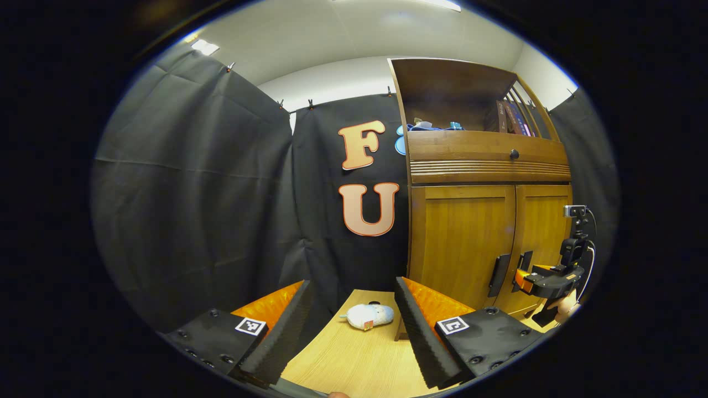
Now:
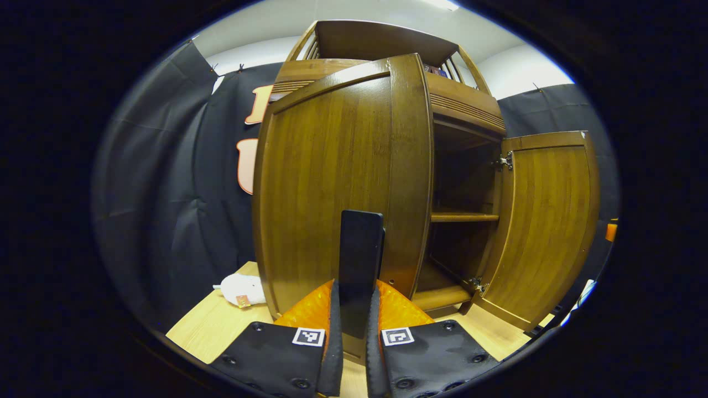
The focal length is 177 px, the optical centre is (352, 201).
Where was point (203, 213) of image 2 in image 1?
[311, 250]
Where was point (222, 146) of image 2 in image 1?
[319, 189]
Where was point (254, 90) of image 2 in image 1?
[340, 132]
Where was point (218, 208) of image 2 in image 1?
[324, 244]
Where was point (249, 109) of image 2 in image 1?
[342, 153]
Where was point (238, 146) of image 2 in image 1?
[340, 191]
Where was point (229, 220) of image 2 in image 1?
[335, 254]
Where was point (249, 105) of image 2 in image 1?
[340, 148]
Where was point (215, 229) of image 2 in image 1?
[321, 263]
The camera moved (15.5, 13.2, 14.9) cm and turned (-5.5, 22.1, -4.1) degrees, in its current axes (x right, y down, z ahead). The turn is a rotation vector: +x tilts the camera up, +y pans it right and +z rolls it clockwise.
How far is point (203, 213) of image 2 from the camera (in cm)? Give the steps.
In image 1: (311, 250)
Lens distortion: too large to triangulate
Depth ≈ 68.8 cm
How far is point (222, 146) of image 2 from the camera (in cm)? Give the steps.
In image 1: (319, 189)
Lens distortion: too large to triangulate
Depth ≈ 72.6 cm
